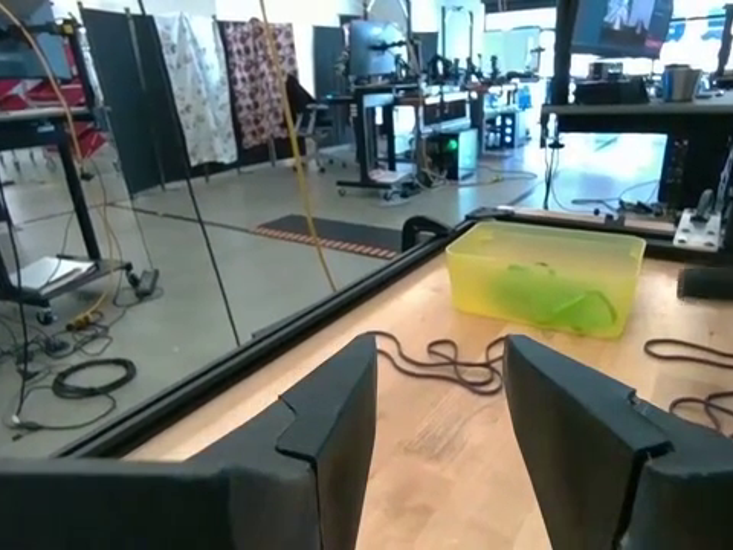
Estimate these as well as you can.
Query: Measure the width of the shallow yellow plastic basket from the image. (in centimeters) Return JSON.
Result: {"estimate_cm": 17.6}
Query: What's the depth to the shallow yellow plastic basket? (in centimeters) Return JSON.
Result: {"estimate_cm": 46.5}
